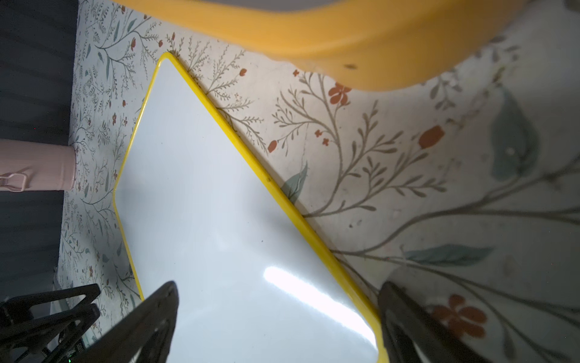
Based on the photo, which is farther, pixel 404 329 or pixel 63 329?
pixel 63 329

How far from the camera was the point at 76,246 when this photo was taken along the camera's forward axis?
0.403m

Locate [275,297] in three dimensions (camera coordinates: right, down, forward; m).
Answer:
(-0.004, 0.072, 0.131)

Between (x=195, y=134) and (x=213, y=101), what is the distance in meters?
0.033

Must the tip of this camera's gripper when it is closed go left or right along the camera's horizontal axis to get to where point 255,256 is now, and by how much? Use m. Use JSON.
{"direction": "left", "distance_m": 0.018}

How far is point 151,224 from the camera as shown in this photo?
227 mm

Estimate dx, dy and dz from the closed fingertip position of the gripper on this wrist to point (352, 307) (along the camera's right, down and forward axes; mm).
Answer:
(36, 11, 9)

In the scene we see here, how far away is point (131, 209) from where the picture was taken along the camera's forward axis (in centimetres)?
25.9

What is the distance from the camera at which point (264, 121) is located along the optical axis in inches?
5.51

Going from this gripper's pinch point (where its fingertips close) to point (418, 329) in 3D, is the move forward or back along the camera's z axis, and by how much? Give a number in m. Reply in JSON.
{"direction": "back", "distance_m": 0.025}

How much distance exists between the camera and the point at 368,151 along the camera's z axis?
10.2 centimetres

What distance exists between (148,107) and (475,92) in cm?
28.6

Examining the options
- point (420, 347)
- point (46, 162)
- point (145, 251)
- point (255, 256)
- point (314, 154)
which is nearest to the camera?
point (420, 347)

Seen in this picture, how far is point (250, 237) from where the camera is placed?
0.145 m

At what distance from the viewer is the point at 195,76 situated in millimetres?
188

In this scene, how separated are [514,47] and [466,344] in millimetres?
106

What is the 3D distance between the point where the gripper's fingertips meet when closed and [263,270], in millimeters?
44

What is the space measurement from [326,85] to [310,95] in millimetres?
11

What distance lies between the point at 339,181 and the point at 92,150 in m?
0.443

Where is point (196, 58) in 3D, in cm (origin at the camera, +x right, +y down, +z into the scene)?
(-7.8, -10.3, 18.7)

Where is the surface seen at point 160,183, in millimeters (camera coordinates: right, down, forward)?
(-128, 5, 218)

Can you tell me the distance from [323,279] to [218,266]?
89 millimetres

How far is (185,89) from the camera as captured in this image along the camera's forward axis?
0.641 ft

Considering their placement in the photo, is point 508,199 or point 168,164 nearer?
point 508,199

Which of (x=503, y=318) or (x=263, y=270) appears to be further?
(x=263, y=270)

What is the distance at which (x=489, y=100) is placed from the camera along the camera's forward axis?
7.8 centimetres

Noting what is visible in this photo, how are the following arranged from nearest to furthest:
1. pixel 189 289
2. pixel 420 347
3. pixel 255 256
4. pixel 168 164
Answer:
pixel 420 347
pixel 255 256
pixel 189 289
pixel 168 164
